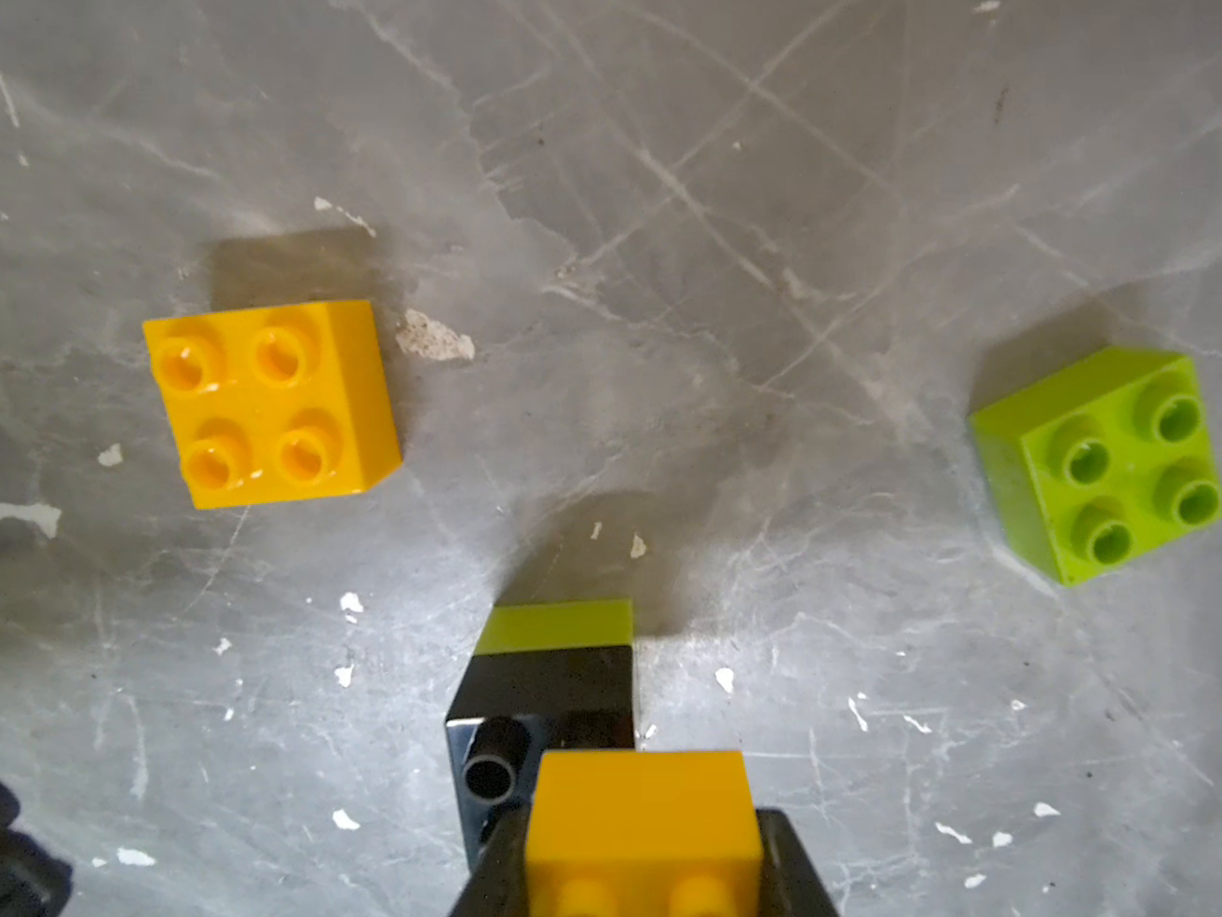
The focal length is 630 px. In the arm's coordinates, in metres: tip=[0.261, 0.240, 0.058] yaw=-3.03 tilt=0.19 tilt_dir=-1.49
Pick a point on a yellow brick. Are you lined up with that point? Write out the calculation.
Yellow brick: pixel (274, 389)
Going straight down, the gripper lands at: (638, 846)
Offset right in the picture ≈ -0.064 m
Offset up in the picture ≈ 0.060 m
Picture right, in the arm's axes = (cos(yaw), sin(yaw)) = (cos(-3.03), sin(-3.03)) = (-0.994, -0.111)
Picture up, in the arm's axes = (-sin(yaw), cos(yaw)) = (0.111, -0.994)
Move = offset right × picture right + offset up × picture up = -0.064 × (-0.994, -0.111) + 0.060 × (0.111, -0.994) = (0.070, -0.053) m
Target = tip + move = (0.261, 0.240) + (0.070, -0.053) = (0.331, 0.187) m
Distance to move = √(0.070² + (-0.053)²) = 0.088 m
Lined up (within 0.02 m)? 0.088 ≥ 0.02, so no
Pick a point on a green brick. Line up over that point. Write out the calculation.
Green brick: pixel (1093, 447)
Going straight down, the gripper lands at: (638, 846)
Offset right in the picture ≈ 0.083 m
Offset up in the picture ≈ 0.051 m
Picture right, in the arm's axes = (cos(yaw), sin(yaw)) = (cos(-3.03), sin(-3.03)) = (-0.994, -0.111)
Picture up, in the arm's axes = (-sin(yaw), cos(yaw)) = (0.111, -0.994)
Move = offset right × picture right + offset up × picture up = 0.083 × (-0.994, -0.111) + 0.051 × (0.111, -0.994) = (-0.077, -0.060) m
Target = tip + move = (0.261, 0.240) + (-0.077, -0.060) = (0.184, 0.180) m
Distance to move = √((-0.077)² + (-0.060)²) = 0.098 m
Lined up to begin with (within 0.02 m)? 0.098 ≥ 0.02, so no
